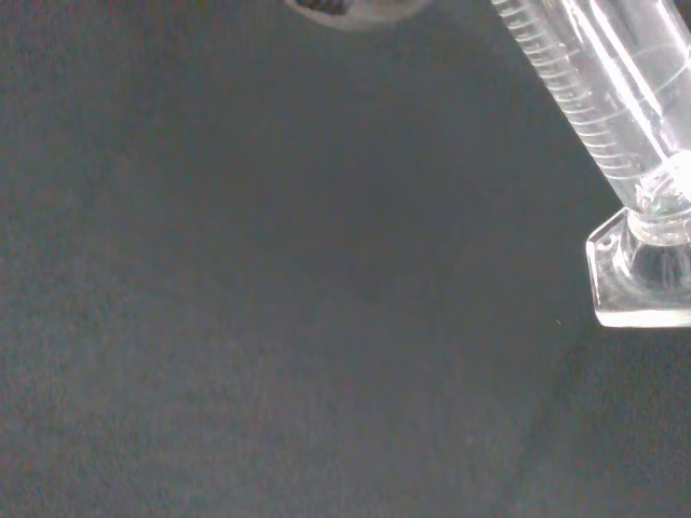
How much distance lies between pixel (292, 241) and pixel (504, 27), point to point? In inches, please. Return JSON.
=> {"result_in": 5.4}
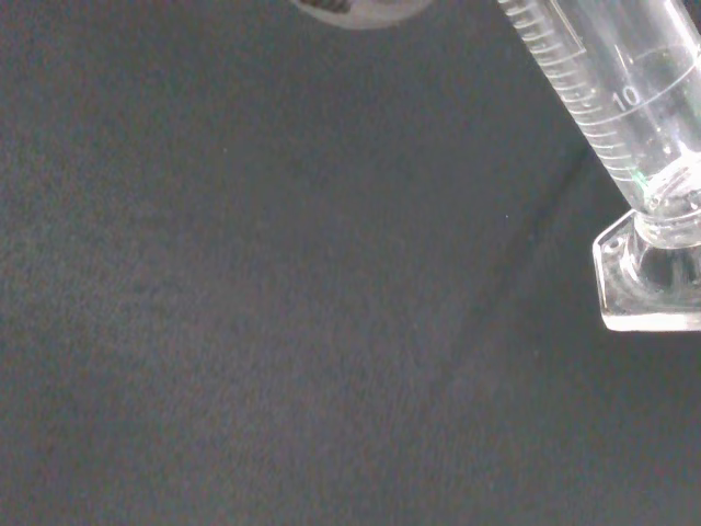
How much distance lies between pixel (198, 138) and pixel (548, 393), point to point? In inches, please. Return JSON.
=> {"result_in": 8.7}
